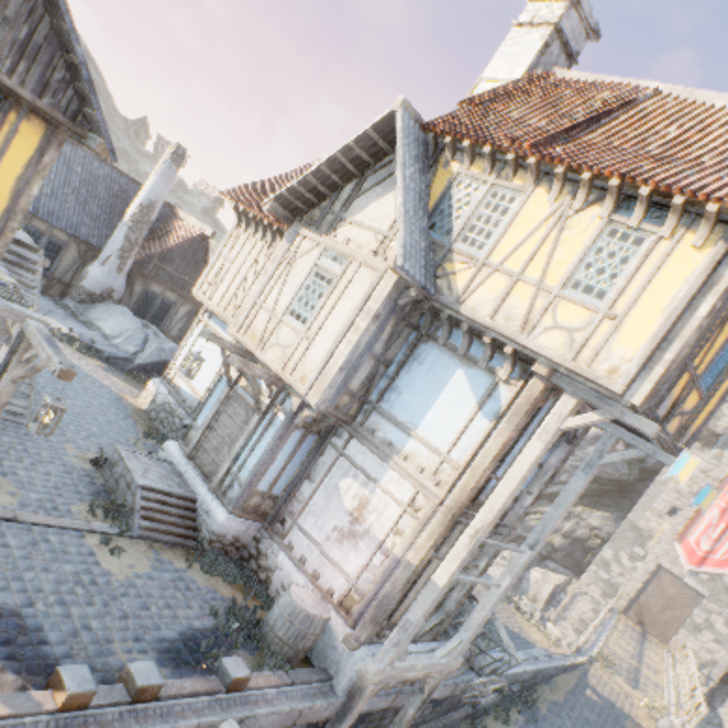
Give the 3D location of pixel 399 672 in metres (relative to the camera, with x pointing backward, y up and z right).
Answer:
(-10.68, -5.69, 0.62)

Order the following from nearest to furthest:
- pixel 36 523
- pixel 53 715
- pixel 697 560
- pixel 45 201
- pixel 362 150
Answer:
pixel 53 715
pixel 36 523
pixel 362 150
pixel 45 201
pixel 697 560

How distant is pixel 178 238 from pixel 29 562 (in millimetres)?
18898

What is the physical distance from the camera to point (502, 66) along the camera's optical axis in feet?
49.9

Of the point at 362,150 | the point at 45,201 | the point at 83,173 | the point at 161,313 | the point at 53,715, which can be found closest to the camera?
the point at 53,715

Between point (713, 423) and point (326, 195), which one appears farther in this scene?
point (713, 423)

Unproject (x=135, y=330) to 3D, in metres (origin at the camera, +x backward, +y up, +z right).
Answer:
(-22.46, 1.25, -8.84)

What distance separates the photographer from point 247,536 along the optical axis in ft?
41.3

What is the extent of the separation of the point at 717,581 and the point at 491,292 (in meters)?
35.8

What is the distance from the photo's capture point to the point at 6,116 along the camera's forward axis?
1059 centimetres

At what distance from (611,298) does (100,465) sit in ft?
34.9

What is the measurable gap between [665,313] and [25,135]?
11379mm

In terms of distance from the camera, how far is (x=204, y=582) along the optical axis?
11.1 m

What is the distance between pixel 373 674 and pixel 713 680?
3609cm

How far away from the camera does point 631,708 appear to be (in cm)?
2164

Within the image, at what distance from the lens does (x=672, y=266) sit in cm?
957

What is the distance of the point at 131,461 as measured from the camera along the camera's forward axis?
488 inches

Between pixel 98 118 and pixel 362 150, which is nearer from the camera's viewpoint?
pixel 98 118

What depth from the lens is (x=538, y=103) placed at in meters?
13.2

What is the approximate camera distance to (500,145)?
38.0ft

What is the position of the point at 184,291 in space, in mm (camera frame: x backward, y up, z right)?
(-26354, 3186, -8095)

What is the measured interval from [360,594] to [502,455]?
3.75 metres

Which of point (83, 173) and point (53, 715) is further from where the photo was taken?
point (83, 173)
